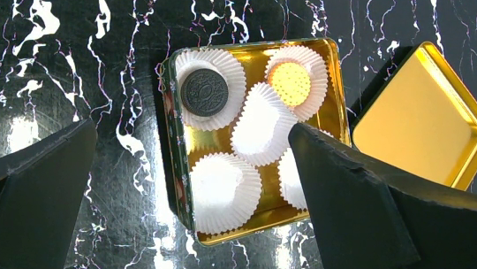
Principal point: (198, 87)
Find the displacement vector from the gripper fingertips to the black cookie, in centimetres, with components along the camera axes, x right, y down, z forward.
(0.7, -1.8, 18.1)
